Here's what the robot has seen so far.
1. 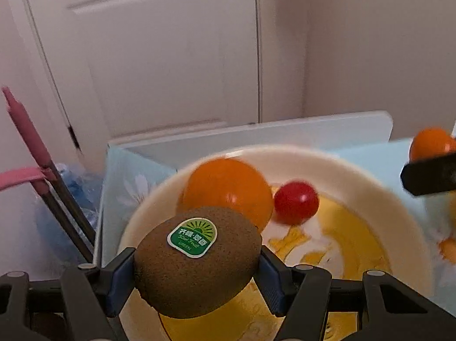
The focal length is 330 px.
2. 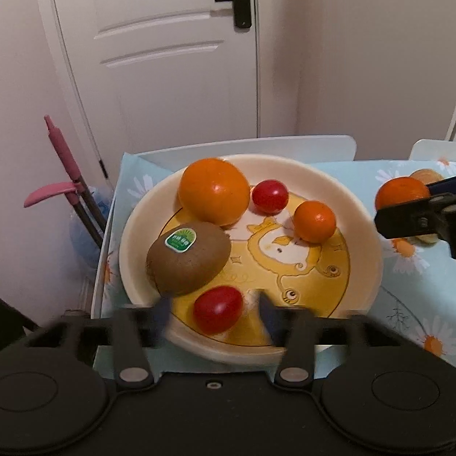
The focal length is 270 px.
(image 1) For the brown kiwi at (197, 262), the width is 0.056 m.
